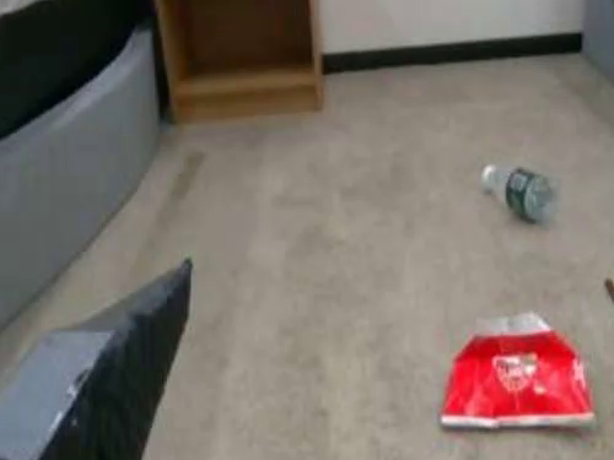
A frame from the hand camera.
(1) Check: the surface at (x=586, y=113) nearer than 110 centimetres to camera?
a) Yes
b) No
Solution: b)
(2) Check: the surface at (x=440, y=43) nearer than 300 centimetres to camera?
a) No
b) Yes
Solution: b)
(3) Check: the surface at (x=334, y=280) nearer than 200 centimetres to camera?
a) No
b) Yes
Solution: b)
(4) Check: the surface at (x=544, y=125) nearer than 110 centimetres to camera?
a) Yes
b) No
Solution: b)
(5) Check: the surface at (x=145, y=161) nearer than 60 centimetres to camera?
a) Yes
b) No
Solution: b)
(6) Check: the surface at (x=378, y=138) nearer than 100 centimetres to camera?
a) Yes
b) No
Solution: b)
